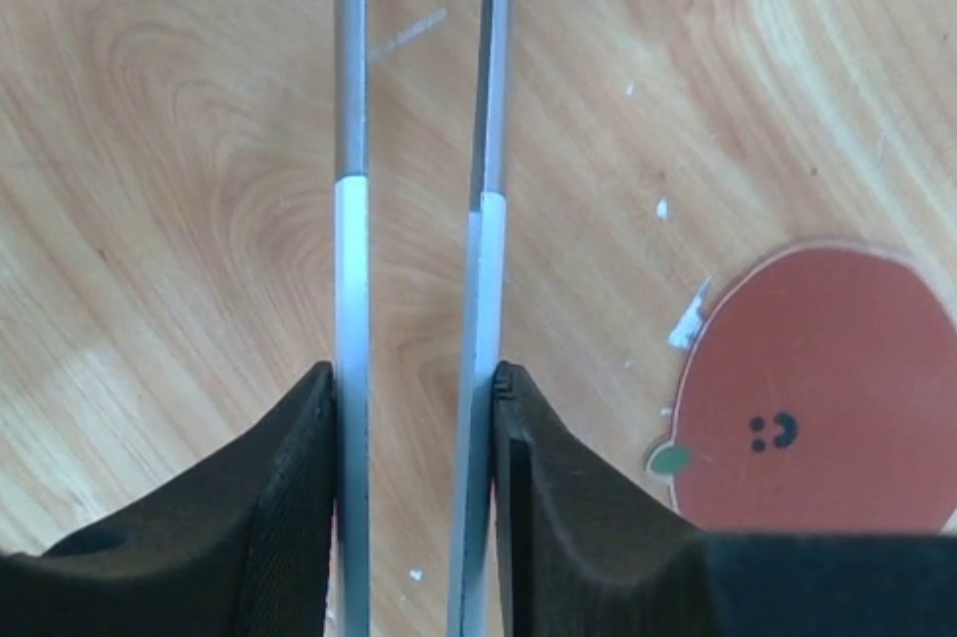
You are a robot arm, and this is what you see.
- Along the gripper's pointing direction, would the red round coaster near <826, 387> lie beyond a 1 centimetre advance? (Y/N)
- Y
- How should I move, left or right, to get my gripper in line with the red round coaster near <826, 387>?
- right
